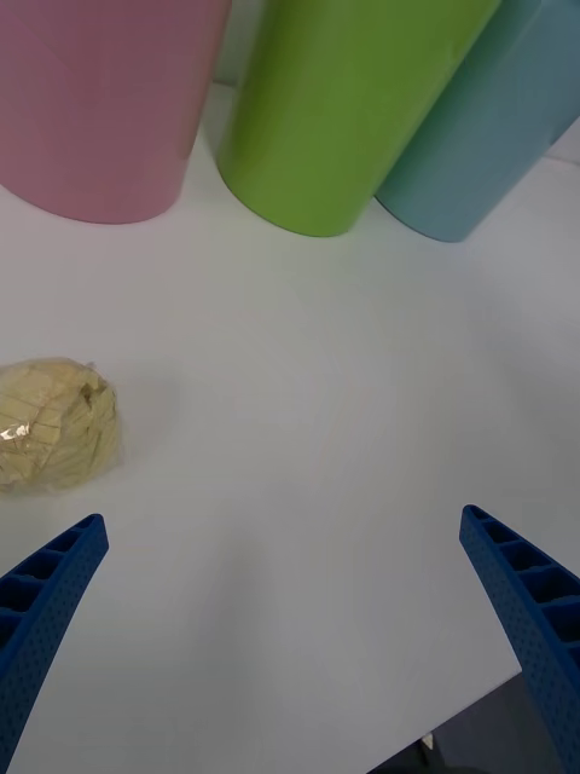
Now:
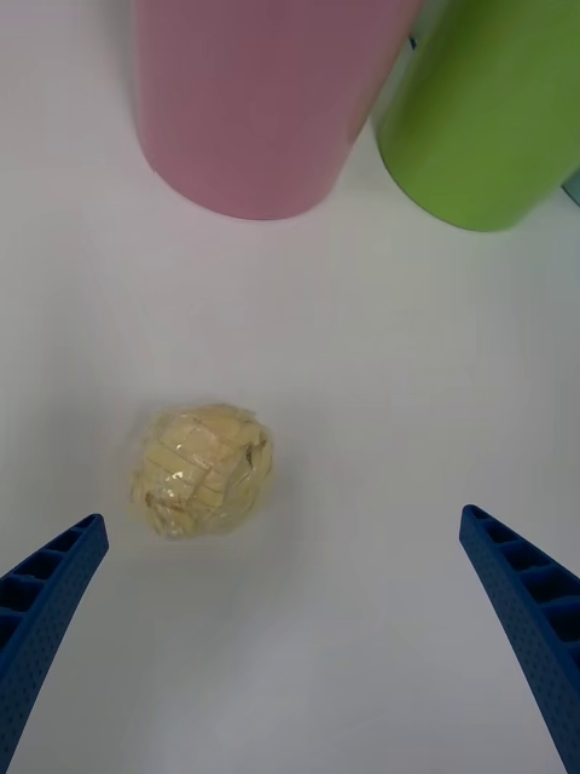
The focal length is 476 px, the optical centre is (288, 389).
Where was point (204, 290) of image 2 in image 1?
[51, 281]
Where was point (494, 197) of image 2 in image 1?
[320, 203]
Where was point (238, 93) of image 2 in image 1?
[64, 94]
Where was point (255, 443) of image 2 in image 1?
[94, 387]
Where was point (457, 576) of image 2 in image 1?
[313, 513]
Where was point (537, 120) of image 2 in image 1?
[336, 133]
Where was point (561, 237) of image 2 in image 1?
[386, 242]
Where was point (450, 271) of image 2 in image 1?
[290, 267]
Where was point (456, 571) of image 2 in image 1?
[311, 509]
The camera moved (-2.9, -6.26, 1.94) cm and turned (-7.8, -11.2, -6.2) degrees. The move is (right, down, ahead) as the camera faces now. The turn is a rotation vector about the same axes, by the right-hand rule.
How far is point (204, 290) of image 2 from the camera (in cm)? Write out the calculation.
Match in image 1: (51, 281)
Lens distortion: small
Corrected for the turn = (51, 281) rotated by (7.8, 11.2, 6.2) degrees = (166, 201)
Shift in y = 201 - 290 = -89 px
Pixels from centre = 201 - 389 = -188 px
Depth = (focal length × move down - pixels from centre × move ahead) / shift = (476 × (-6.26) - (-188) × 1.94) / (-89) = (-2979.76 - (-364.72)) / (-89) = -2615.04 / (-89) = 29.4 cm
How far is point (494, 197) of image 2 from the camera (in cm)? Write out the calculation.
Match in image 1: (320, 203)
Lens distortion: small
Corrected for the turn = (320, 203) rotated by (7.8, 11.2, 6.2) degrees = (448, 125)
Shift in y = 125 - 197 = -72 px
Pixels from centre = 125 - 389 = -264 px
Depth = (focal length × move down - pixels from centre × move ahead) / shift = (476 × (-6.26) - (-264) × 1.94) / (-72) = (-2979.76 - (-512.16)) / (-72) = -2467.6 / (-72) = 34.3 cm
